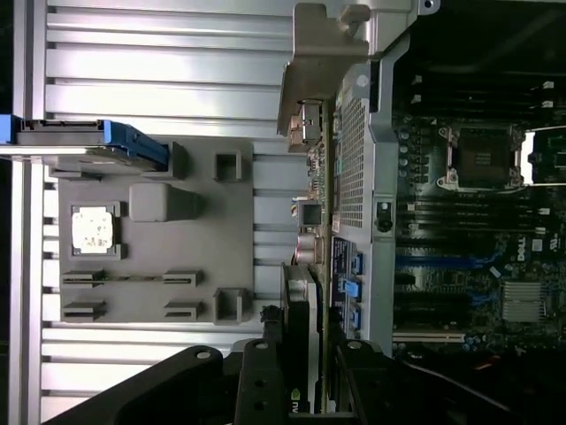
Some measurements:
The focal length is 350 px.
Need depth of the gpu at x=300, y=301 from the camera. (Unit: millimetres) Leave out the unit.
130
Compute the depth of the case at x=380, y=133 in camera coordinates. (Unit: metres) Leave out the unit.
0.240
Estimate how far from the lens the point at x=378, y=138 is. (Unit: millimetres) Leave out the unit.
236
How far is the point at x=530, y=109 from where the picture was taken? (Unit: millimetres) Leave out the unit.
380
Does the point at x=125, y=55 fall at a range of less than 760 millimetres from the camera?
Yes
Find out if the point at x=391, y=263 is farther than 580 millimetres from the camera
No
